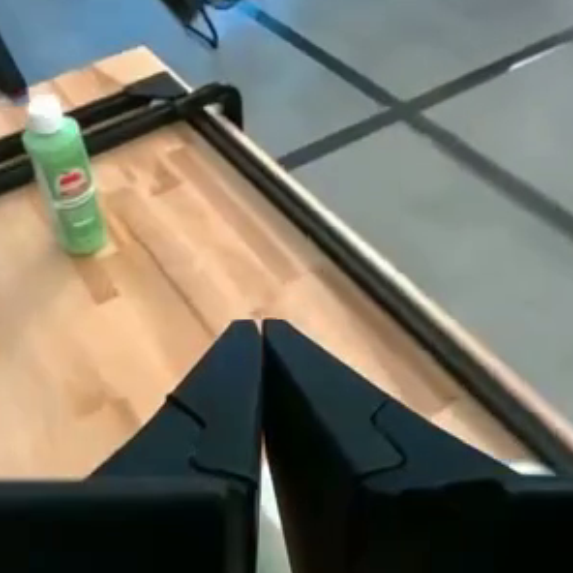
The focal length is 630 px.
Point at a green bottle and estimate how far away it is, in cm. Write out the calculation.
Location: (53, 142)
Edges: (39, 183), (90, 165)
Span in pixels = sqrt((90 - 39)**2 + (183 - 165)**2) = 54 px
Physical span ~ 4.8 cm
Distance from the camera = focal length * physical span / span in pixels = 630 * 4.8 / 54 = 56.0 cm
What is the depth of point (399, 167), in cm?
200.1
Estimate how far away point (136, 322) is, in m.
0.57
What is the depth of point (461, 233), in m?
1.78
